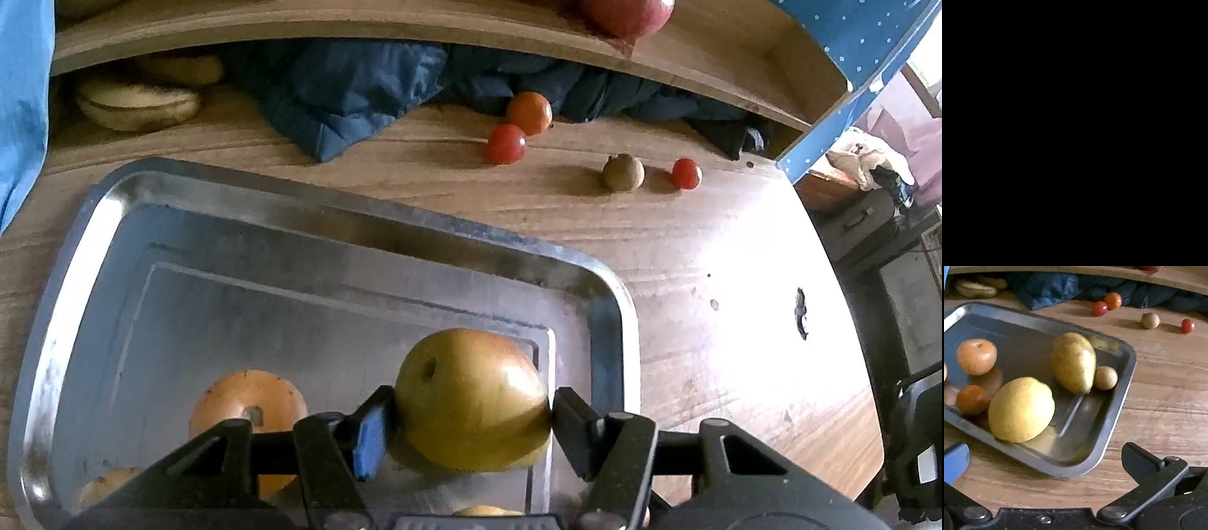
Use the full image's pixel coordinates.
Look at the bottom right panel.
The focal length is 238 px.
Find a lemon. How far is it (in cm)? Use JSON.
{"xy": [1022, 410], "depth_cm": 19.7}
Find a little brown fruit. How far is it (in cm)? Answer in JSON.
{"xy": [1106, 377], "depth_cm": 25.2}
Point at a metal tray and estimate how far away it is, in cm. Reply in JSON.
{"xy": [1114, 402], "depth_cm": 24.1}
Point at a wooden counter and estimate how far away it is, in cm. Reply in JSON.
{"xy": [1184, 391], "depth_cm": 26.2}
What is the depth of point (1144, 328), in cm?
34.7
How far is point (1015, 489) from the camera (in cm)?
19.8
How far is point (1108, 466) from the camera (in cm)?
20.9
